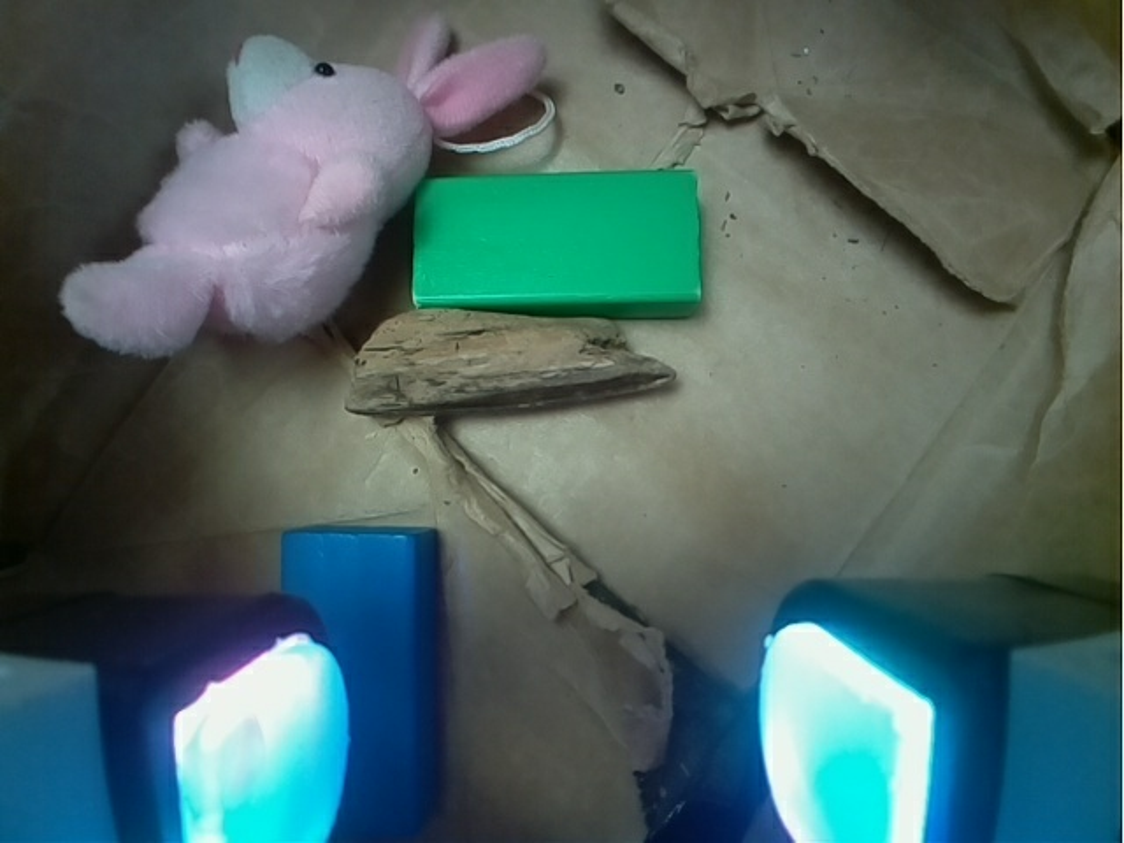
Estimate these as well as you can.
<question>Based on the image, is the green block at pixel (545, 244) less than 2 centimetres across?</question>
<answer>no</answer>
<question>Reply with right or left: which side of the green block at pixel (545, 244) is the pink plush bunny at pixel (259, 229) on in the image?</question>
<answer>left</answer>
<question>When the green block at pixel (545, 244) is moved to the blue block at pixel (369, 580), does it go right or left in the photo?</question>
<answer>left</answer>
